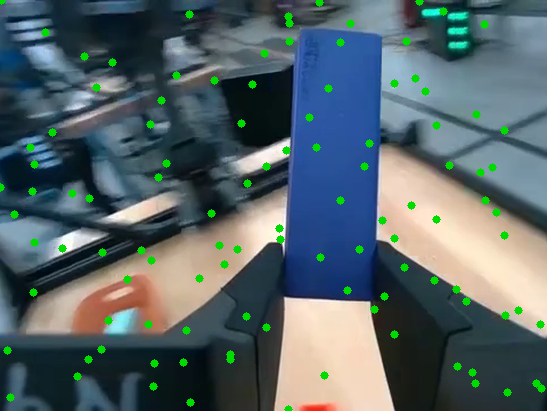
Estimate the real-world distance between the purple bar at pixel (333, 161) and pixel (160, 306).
roughly 502 millimetres
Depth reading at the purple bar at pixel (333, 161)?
roughly 102 millimetres
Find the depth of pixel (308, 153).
roughly 102 millimetres
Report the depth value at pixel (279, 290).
roughly 90 millimetres
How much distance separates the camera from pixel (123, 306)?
roughly 519 millimetres
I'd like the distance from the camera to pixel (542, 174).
roughly 1737 millimetres
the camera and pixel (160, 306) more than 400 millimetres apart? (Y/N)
Y
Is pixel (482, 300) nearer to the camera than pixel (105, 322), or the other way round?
pixel (482, 300)
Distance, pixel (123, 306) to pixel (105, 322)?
roughly 31 millimetres
